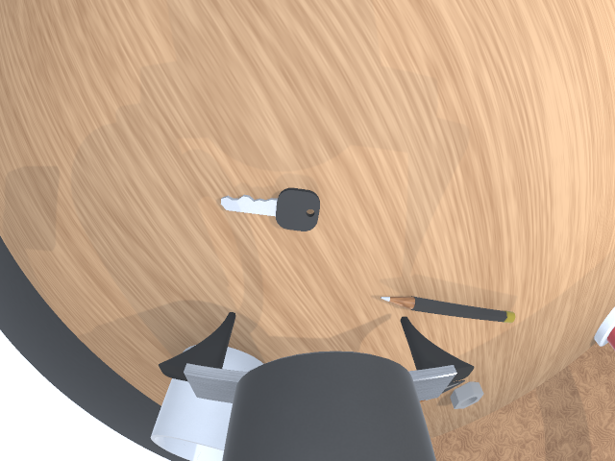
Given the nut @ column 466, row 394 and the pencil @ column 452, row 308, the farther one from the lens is the nut.
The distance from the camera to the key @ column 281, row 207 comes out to 123 millimetres.
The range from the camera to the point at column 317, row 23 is 88 millimetres.
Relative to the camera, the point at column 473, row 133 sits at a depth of 107 millimetres.
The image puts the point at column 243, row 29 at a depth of 88 millimetres.
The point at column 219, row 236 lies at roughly 135 millimetres from the camera.
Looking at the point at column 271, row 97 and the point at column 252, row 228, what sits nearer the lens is the point at column 271, row 97.
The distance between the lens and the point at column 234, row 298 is 154 millimetres.
